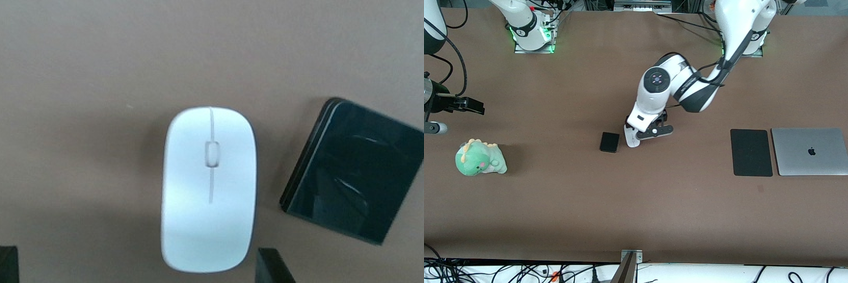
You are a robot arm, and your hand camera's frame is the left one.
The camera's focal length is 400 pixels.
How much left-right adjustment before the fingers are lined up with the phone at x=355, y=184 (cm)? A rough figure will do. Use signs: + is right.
13
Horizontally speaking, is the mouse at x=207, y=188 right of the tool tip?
yes
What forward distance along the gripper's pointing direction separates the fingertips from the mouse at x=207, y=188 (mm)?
88
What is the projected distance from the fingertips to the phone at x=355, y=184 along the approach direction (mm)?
93
